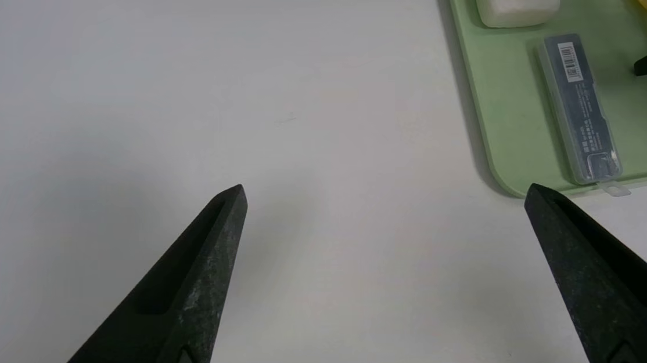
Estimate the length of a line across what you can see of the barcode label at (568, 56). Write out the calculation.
Real span ≈ 3.5 cm
Edges: (564, 42), (576, 81)
Span in pixels = √((576 − 564)² + (81 − 42)²) = 41 px
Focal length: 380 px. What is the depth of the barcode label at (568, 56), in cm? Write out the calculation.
Depth = focal length × real span / span in pixels = 380 × 3.5 / 41 = 32.4 cm
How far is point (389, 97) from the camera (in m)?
0.30
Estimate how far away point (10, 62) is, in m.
0.29
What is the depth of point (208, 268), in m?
0.09
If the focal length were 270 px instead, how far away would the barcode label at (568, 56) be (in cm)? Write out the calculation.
Depth = focal length × real span / span in pixels = 270 × 3.5 / 41 = 23.0 cm
